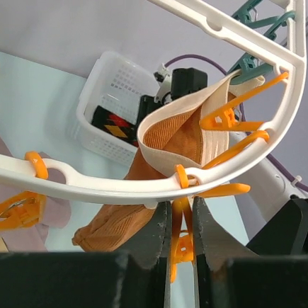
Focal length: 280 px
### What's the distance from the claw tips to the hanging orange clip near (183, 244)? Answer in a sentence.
The hanging orange clip near (183, 244) is located 19 mm from the end effector's fingertips.

